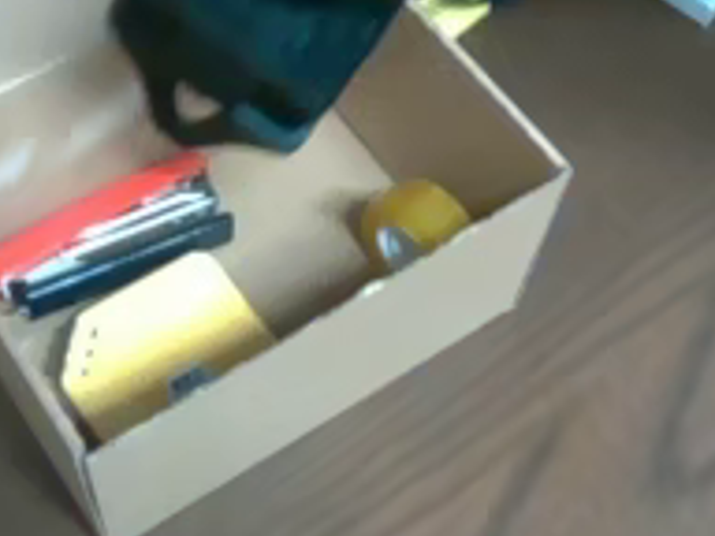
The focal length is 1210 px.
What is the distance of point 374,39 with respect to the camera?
1.125ft

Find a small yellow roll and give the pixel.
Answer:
(411,221)

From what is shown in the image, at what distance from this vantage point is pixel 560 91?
561 millimetres

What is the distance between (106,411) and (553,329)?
0.598ft

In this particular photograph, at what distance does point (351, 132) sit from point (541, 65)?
0.321 ft

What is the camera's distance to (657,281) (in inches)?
20.26

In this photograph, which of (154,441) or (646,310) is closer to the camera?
(154,441)

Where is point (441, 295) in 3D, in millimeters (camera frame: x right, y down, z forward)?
(29, 10, 433)

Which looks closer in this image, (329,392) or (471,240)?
(471,240)

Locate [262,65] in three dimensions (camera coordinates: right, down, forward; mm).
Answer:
(-26, -54, 324)

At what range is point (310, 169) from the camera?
1.721 feet

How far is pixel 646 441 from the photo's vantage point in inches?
18.79

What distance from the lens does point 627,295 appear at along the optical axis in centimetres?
50.9

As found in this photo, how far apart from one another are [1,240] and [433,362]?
0.585 ft

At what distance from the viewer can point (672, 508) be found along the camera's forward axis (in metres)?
0.46

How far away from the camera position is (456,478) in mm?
462

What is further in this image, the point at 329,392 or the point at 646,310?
the point at 646,310

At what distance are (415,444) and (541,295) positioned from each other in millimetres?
86
